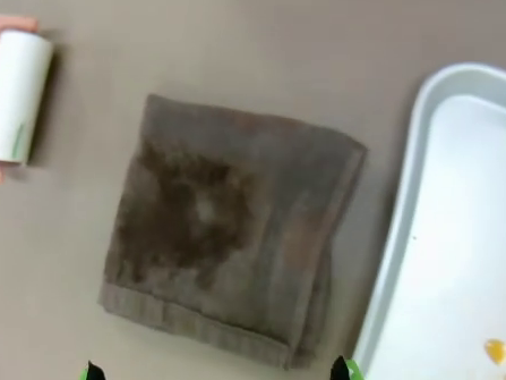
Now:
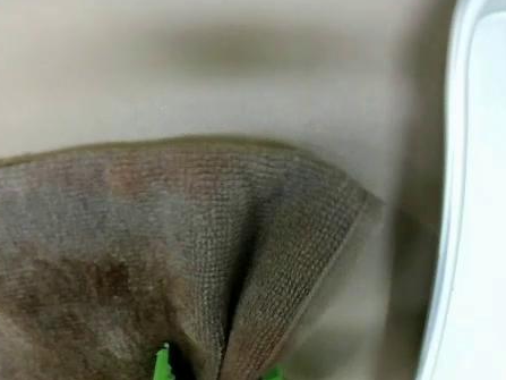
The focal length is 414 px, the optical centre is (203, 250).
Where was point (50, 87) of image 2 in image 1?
[220, 78]
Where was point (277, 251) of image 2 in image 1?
[305, 165]
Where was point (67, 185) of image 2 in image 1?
[217, 119]
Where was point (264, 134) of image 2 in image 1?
[314, 125]
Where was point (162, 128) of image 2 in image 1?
[267, 111]
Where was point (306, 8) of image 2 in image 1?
[347, 72]
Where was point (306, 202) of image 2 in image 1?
[322, 147]
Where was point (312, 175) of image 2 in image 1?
[328, 137]
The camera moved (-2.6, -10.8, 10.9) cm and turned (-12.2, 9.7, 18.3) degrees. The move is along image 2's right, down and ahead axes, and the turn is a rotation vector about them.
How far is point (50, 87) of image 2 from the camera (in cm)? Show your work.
Match in image 1: (220, 78)
Lens distortion: too large to triangulate
Depth ≈ 12.5 cm
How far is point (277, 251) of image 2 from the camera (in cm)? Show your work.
Match in image 1: (305, 165)
Lens distortion: small
With the camera's turn undone = (305, 165) rotated by (12.2, -9.7, -18.3) degrees = (191, 53)
Parallax in y = 53 − 251 = -198 px
Pixels from centre = 53 − 250 = -197 px
Depth = (focal length × move down − pixels from centre × move ahead) / parallax = (414 × (-10.8) − (-197) × 10.9) / (-198) = (-4471.2 − (-2147.3)) / (-198) = -2323.9 / (-198) = 11.7 cm
